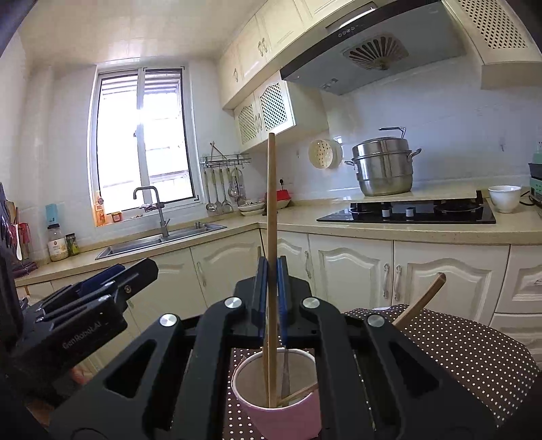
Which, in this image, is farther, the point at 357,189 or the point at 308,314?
the point at 357,189

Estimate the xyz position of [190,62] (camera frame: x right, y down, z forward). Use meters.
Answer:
(-0.763, -1.385, 1.500)

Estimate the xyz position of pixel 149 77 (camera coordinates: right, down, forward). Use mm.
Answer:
(-1133, -1235, 1402)

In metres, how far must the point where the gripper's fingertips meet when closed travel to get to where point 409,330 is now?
0.31

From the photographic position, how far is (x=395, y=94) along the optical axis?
90.3 cm

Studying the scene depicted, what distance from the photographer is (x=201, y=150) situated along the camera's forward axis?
5.267 feet

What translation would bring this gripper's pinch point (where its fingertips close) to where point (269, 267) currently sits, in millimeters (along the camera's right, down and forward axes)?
(-3, -5, -15)

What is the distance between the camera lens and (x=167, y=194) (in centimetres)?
156.4

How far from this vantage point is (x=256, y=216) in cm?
151.1

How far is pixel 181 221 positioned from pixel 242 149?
0.79 m

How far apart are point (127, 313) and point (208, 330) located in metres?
1.12

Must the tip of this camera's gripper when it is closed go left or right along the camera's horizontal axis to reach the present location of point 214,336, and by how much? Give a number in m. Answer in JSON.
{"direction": "left", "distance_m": 0.020}

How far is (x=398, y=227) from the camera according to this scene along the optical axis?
1.901 ft

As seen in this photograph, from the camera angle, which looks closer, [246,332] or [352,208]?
[246,332]

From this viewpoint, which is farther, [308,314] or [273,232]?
[273,232]

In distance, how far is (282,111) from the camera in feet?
4.12

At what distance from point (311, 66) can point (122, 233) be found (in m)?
1.59

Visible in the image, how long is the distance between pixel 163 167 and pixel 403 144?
5.457ft

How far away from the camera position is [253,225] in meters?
1.22

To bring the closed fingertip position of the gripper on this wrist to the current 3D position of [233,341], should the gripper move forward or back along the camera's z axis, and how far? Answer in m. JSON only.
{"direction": "back", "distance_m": 0.065}

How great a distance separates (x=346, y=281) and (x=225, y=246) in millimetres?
661

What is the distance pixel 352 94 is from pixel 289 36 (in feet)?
1.78

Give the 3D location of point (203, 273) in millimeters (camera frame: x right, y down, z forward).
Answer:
(-364, 338, 1040)

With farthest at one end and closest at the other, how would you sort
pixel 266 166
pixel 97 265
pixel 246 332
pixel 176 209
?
pixel 266 166, pixel 176 209, pixel 97 265, pixel 246 332

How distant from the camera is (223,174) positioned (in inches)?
67.33

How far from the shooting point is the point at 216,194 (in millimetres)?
1675

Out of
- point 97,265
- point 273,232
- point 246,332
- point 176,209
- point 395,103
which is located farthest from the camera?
point 176,209
